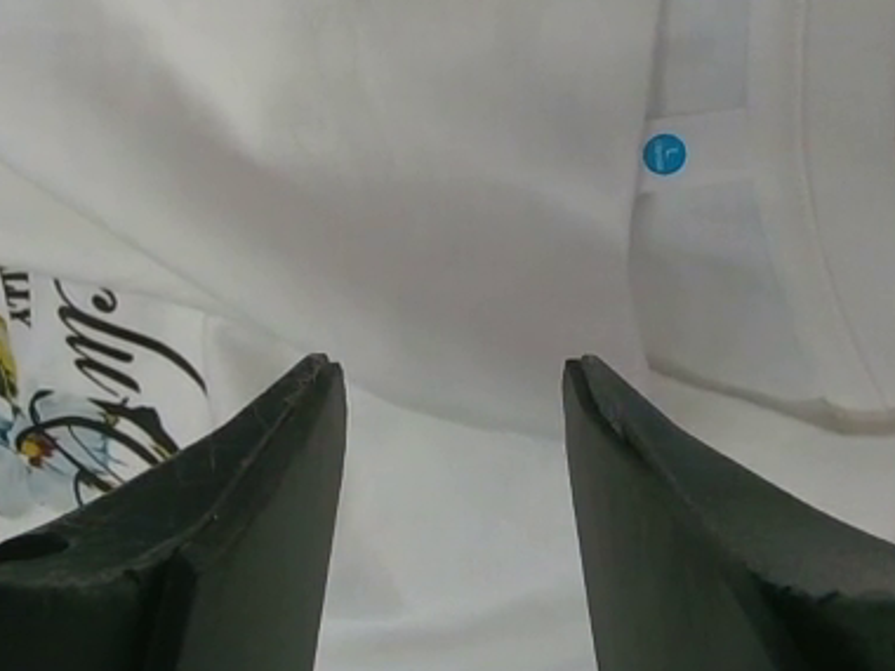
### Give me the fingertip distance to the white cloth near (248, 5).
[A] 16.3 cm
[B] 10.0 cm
B

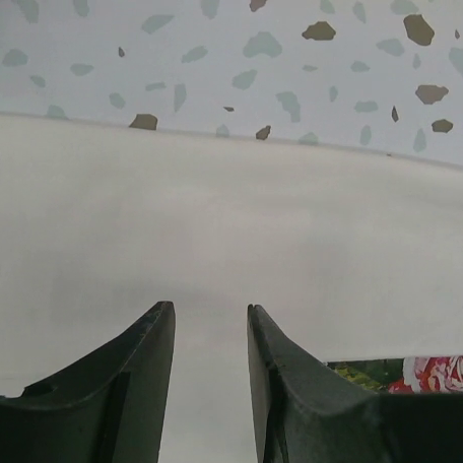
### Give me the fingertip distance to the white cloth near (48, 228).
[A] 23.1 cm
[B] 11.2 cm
B

